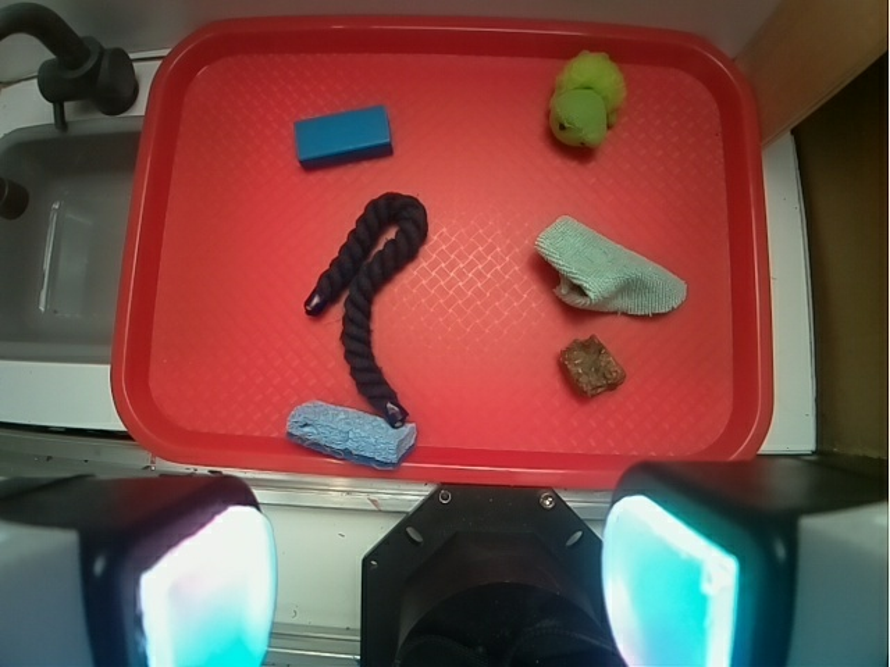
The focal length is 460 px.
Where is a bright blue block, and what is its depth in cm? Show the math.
Position in the image: (344, 135)
Edge pixels: (295, 146), (389, 129)
Size in pixels = √((389 − 295)² + (146 − 129)²) = 96 px
Physical size ≈ 6.1 cm
Distance from the camera = focal length × physical size ÷ size in pixels = 460 × 6.1 ÷ 96 = 29.2 cm
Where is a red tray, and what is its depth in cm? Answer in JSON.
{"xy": [445, 31], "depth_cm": 29.1}
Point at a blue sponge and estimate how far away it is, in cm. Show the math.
Position in the image: (349, 432)
Edge pixels: (288, 418), (409, 450)
Size in pixels = √((409 − 288)² + (450 − 418)²) = 125 px
Physical size ≈ 7.3 cm
Distance from the camera = focal length × physical size ÷ size in pixels = 460 × 7.3 ÷ 125 = 26.9 cm
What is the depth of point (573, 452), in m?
0.279
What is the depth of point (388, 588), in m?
0.249
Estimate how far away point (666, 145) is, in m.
0.296
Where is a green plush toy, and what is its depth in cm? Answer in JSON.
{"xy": [584, 96], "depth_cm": 27.2}
